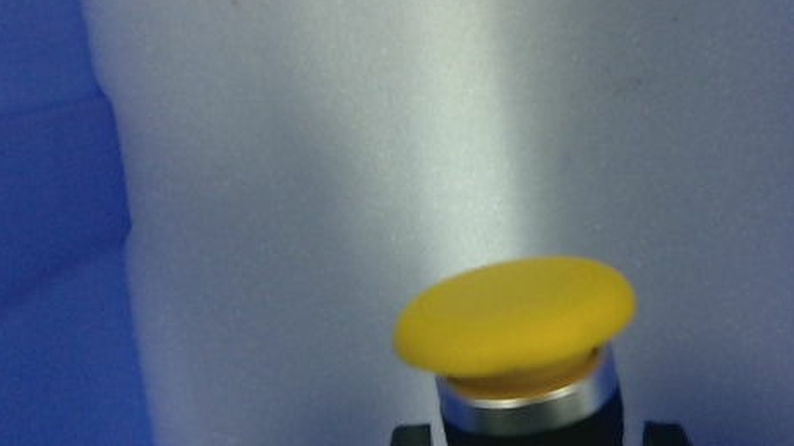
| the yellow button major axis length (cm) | 4.1 |
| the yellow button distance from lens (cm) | 12.8 |
